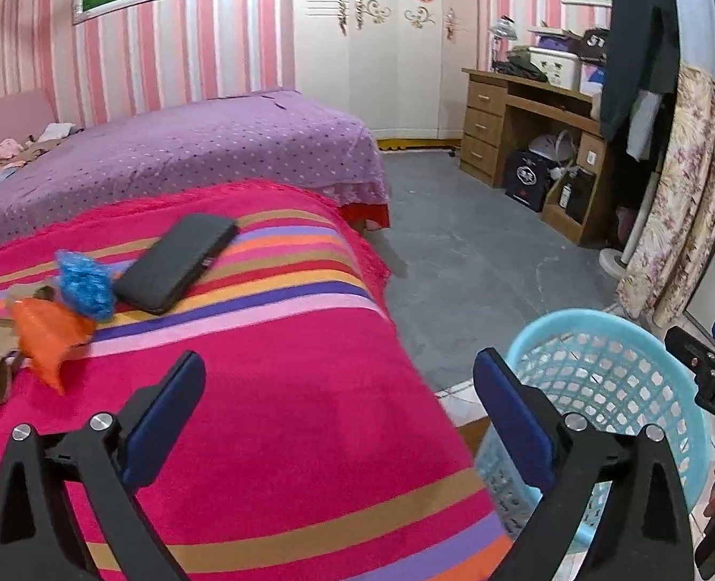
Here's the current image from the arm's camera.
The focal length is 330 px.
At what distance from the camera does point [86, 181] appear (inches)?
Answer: 28.7 inches.
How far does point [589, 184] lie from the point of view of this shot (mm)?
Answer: 1246 millimeters.
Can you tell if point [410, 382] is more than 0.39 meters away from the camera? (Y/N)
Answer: N.
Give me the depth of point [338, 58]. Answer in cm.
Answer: 190.0 centimeters.
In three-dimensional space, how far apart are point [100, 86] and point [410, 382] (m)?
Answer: 3.190 meters.
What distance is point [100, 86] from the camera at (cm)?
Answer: 173.8 centimeters.
